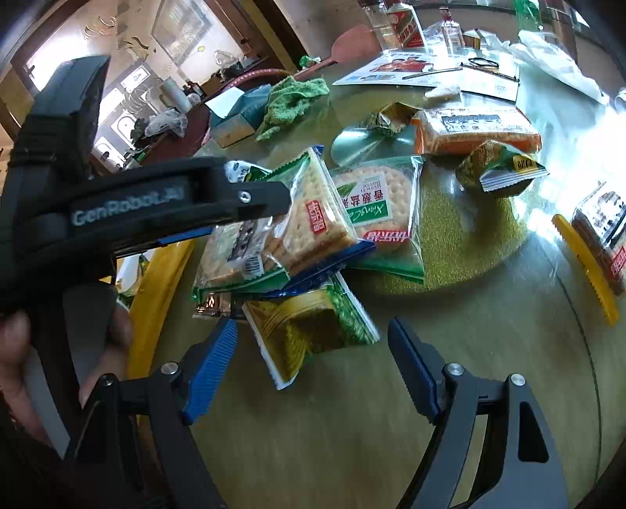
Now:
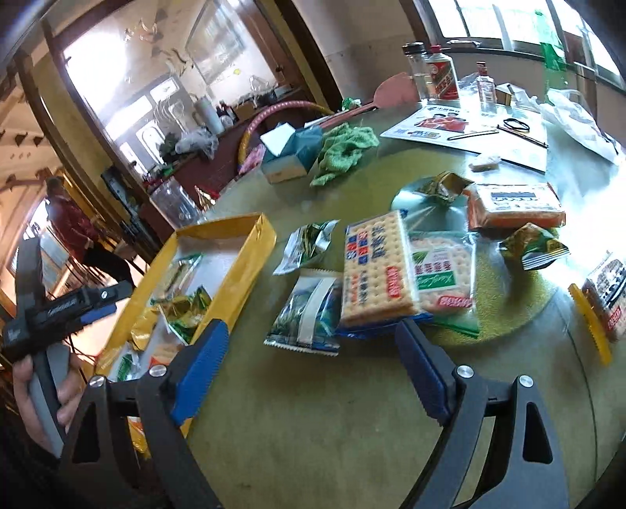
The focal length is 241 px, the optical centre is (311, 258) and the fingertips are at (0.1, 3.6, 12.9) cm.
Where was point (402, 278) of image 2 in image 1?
[323, 211]
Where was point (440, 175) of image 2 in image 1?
[381, 106]
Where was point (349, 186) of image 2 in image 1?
[296, 136]
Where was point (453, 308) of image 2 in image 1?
[385, 245]
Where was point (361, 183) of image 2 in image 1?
[308, 131]
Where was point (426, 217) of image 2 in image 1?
[371, 153]
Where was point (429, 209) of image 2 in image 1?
[373, 144]
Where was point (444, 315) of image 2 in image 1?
[377, 255]
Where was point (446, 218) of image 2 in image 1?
[394, 151]
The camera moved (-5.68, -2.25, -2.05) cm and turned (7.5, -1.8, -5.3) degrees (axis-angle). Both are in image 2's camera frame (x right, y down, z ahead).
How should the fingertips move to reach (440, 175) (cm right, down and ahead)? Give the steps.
In image 1: (381, 106)
Lens distortion: too large to triangulate
Depth by eye ≈ 22.7 cm
Right of the camera ≈ 14.3 cm
Down from the camera ≈ -9.1 cm
Offset = (right, down, depth) - fingertips = (14.3, -9.1, 22.7) - (0.1, 3.6, 12.9) = (14.2, -12.7, 9.8) cm
Between the fingers? no
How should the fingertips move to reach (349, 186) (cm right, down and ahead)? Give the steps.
In image 1: (296, 136)
Lens distortion: too large to triangulate
Depth by eye ≈ 34.0 cm
Right of the camera ≈ 5.7 cm
Down from the camera ≈ -10.5 cm
Offset = (right, down, depth) - fingertips = (5.7, -10.5, 34.0) - (0.1, 3.6, 12.9) = (5.6, -14.1, 21.1) cm
Between the fingers? no
